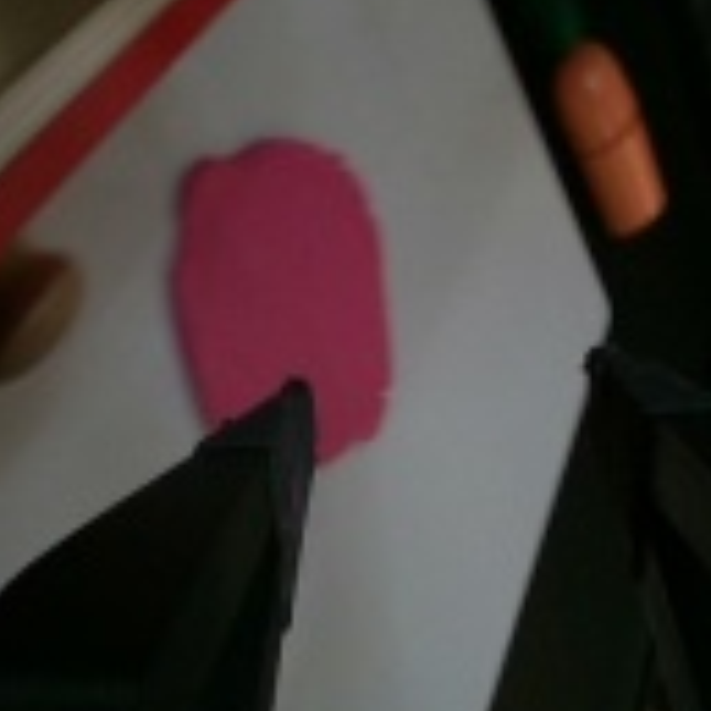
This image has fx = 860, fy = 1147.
Report the point-to-point distance between the board located at 399,2 and the dough located at 283,294. I need it in inches.
The Euclidean distance from the board located at 399,2 to the dough located at 283,294 measures 4.7 inches.
How much is the distance from the toy carrot located at 609,129 to the spot at 416,548, in inches?
The real-world distance between the toy carrot located at 609,129 and the spot at 416,548 is approximately 7.5 inches.
If I'm looking through this camera, how far away is the spot at 416,548, in inches?
The picture puts the spot at 416,548 at a depth of 11.7 inches.
How much distance lies between the spot at 498,399 and the spot at 289,702, point to point, in inches?
The actual distance between the spot at 498,399 and the spot at 289,702 is close to 5.4 inches.
Judge whether the board located at 399,2 lies more than 30 inches away from the camera. Answer yes or no.
no
Which lies at a shorter distance from the camera: the toy carrot located at 609,129 or the dough located at 283,294?
In this photo, of the toy carrot located at 609,129 and the dough located at 283,294, the one closer to the camera is the dough.
Estimate the distance between the camera and the spot at 427,537. I need it in inches.
The spot at 427,537 sits 11.9 inches from the camera.
